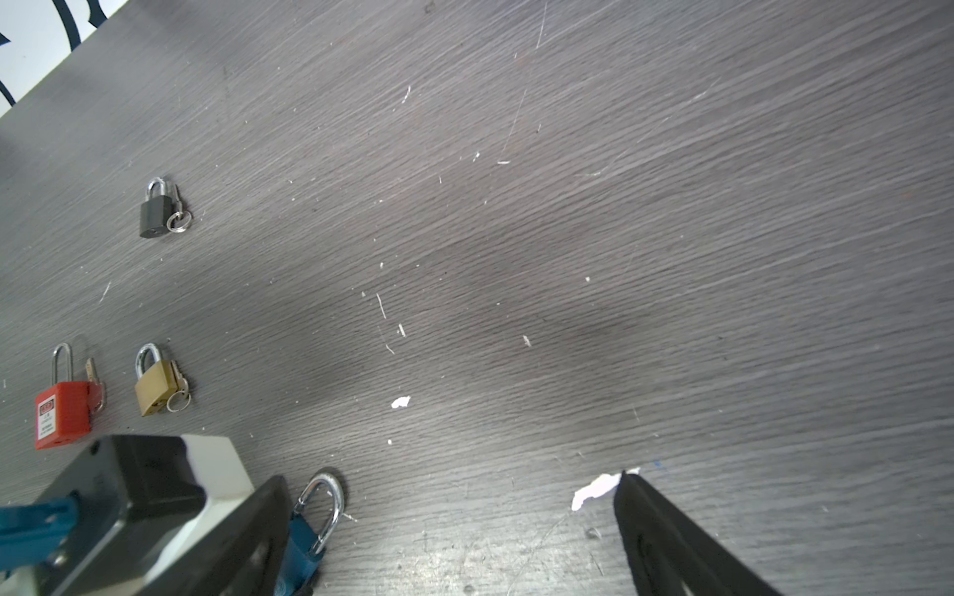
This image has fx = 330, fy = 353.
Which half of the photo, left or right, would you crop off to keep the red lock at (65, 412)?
right
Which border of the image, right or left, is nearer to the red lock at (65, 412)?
left
